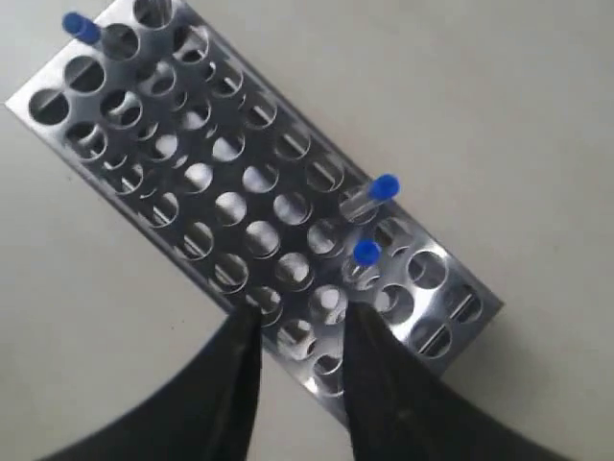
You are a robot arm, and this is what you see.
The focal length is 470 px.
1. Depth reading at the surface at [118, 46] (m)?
Its depth is about 0.254m.
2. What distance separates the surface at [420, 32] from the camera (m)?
Roughly 0.357m.
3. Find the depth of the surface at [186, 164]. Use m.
Looks like 0.258m.
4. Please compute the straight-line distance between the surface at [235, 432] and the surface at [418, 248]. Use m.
Looks like 0.192m.
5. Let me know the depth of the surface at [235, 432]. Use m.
It's roughly 0.083m from the lens.
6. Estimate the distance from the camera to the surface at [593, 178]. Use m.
It's 0.357m away.
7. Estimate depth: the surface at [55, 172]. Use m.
It's roughly 0.336m from the lens.
